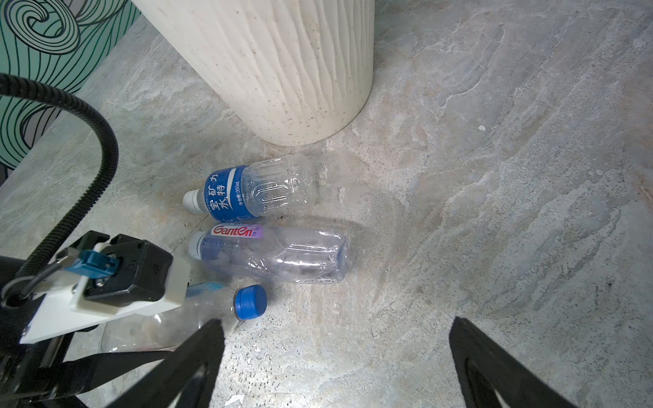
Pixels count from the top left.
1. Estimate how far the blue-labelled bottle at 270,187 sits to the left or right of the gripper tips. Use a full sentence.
The lateral move that lines the hand up with the blue-labelled bottle at 270,187 is 0.069 m to the left.
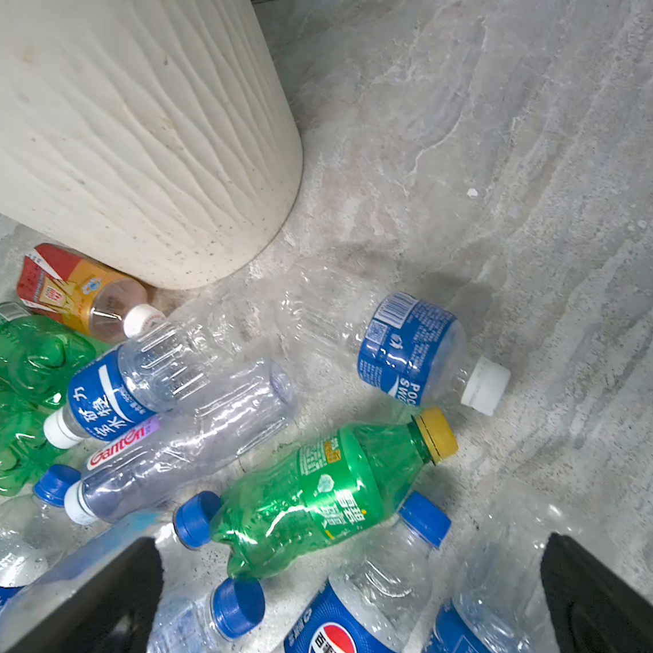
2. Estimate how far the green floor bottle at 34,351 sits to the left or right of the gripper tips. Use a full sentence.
The lateral move that lines the hand up with the green floor bottle at 34,351 is 0.254 m to the left.
